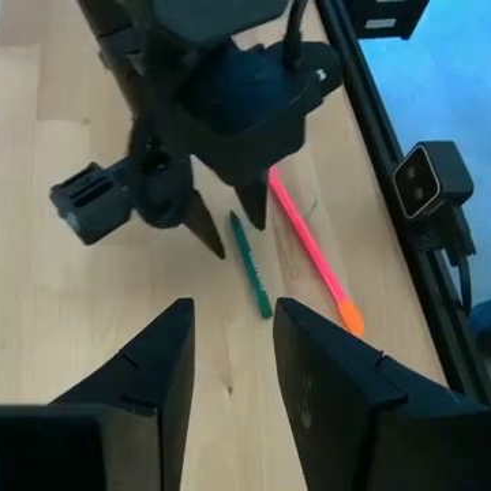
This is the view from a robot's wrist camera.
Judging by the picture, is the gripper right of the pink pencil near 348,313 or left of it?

left

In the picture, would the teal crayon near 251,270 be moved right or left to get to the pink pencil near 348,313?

right

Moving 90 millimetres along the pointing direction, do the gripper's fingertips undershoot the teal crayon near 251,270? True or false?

true

